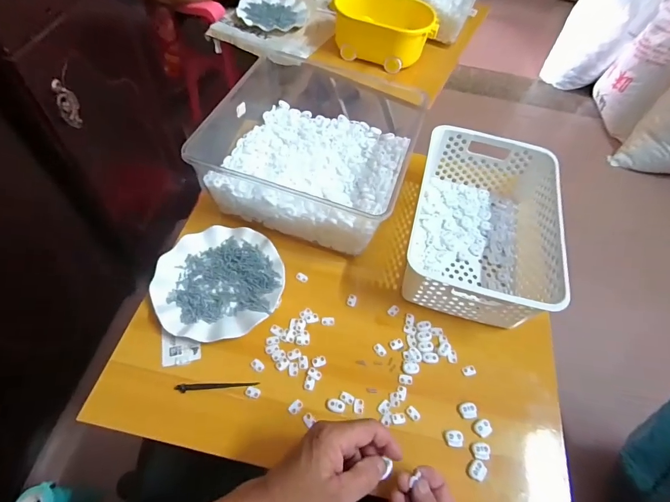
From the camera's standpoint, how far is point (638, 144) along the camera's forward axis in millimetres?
1510

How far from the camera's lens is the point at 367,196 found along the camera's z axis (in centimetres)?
61.4

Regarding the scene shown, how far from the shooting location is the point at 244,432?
460mm

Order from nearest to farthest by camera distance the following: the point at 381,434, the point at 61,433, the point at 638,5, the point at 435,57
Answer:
1. the point at 381,434
2. the point at 61,433
3. the point at 435,57
4. the point at 638,5

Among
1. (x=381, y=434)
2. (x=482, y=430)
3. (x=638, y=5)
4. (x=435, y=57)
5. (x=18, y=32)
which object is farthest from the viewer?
(x=638, y=5)

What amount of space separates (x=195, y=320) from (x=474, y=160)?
1.741 feet

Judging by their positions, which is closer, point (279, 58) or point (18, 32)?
point (18, 32)

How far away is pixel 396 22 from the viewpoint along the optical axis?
90.1 cm

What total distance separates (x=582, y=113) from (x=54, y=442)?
2.189m

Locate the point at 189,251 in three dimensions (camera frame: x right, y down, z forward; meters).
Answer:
(-0.223, 0.000, 0.576)

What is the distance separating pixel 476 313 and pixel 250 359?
0.319m

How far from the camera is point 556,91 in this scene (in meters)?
1.818

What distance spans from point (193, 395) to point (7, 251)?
0.545 meters

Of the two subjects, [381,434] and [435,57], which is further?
[435,57]

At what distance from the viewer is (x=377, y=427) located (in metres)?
0.363

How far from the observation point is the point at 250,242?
58.6cm

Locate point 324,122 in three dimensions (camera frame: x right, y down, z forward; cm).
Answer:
(-1.9, -24.1, 70.3)

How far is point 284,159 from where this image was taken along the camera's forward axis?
0.635m

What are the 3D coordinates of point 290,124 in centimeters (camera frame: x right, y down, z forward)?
(-8.3, -23.7, 70.2)

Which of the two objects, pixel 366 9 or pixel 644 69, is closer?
pixel 366 9

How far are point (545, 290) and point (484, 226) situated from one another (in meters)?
0.167

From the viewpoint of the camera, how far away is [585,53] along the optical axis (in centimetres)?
165.4

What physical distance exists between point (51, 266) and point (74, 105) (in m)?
0.357
